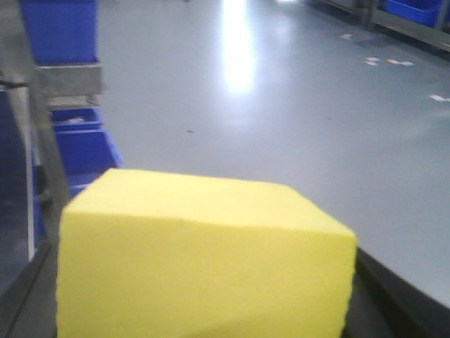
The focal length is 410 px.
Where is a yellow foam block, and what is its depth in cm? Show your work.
Location: (204, 256)
Edges: (58, 270), (354, 270)
Span in pixels = 354 − 58 = 296 px
Actual span ≈ 5.5 cm
Distance = focal length × actual span / span in pixels = 410 × 5.5 / 296 = 7.6 cm
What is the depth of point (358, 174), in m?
1.652
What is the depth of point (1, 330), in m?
0.074
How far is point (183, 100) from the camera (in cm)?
222.3
